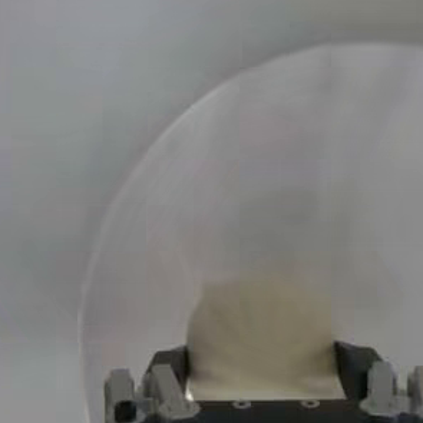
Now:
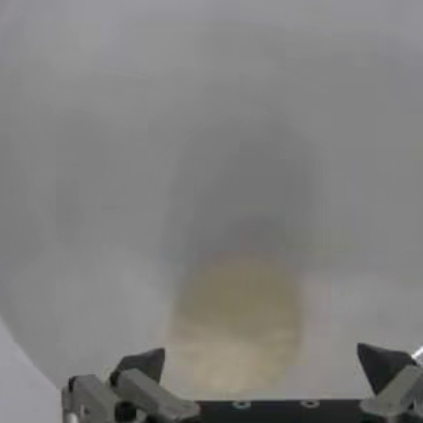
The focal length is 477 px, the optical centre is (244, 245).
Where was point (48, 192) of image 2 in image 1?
[156, 342]
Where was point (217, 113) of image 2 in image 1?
[325, 260]
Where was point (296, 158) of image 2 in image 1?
[404, 303]
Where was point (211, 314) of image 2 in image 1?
out of view
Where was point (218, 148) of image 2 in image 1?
[325, 294]
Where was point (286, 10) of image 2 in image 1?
[398, 157]
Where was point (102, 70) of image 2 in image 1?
[214, 222]
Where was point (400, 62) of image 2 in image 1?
out of view
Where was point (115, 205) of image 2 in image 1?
hidden
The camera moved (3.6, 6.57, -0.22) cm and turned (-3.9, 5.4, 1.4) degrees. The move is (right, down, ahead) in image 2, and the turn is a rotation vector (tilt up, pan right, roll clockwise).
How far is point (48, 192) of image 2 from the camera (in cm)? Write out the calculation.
In image 1: (156, 342)
Lens distortion: small
Corrected for the turn = (156, 342) rotated by (3.9, -5.4, -1.4) degrees = (112, 313)
Shift in y = 313 − 192 = 121 px
Pixels from centre = 313 − 245 = 68 px
Depth = (focal length × move down − pixels from centre × move ahead) / shift = (477 × 6.57 − 68 × (-0.22)) / 121 = (3133.89 − (-14.96)) / 121 = 3148.85 / 121 = 26.0 cm
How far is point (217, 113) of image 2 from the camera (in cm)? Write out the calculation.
In image 1: (325, 260)
Lens distortion: small
Corrected for the turn = (325, 260) rotated by (3.9, -5.4, -1.4) degrees = (279, 226)
Shift in y = 226 − 113 = 113 px
Pixels from centre = 226 − 245 = -19 px
Depth = (focal length × move down − pixels from centre × move ahead) / shift = (477 × 6.57 − (-19) × (-0.22)) / 113 = (3133.89 − 4.18) / 113 = 3129.71 / 113 = 27.7 cm
